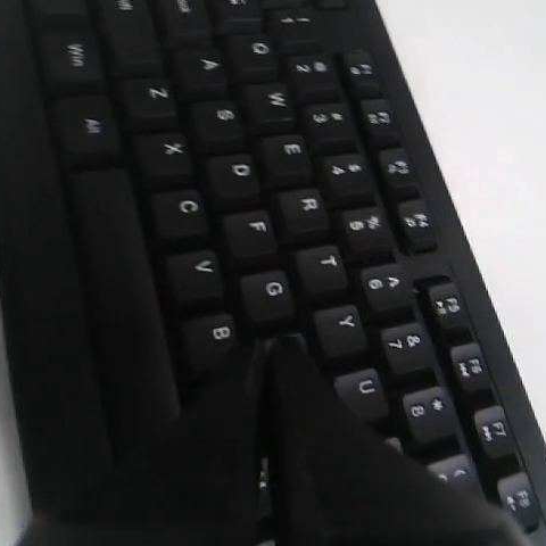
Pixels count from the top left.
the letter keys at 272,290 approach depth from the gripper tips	4.8 cm
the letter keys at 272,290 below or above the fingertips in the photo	above
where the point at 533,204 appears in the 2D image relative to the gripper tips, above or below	above
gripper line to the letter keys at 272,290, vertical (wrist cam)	up by 0.5 cm
